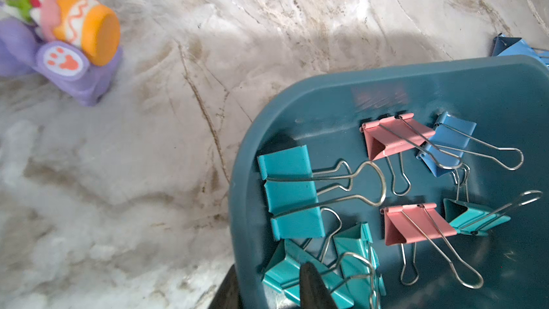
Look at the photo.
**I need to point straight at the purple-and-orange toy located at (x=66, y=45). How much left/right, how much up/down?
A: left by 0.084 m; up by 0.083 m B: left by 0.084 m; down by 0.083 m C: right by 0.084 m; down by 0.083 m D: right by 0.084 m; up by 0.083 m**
A: left by 0.084 m; up by 0.083 m

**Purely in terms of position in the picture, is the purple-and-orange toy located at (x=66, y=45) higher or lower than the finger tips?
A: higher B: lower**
A: higher

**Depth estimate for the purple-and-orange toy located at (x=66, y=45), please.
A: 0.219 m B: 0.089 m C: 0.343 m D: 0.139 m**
B: 0.089 m

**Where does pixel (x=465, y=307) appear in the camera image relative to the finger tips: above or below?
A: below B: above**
A: below

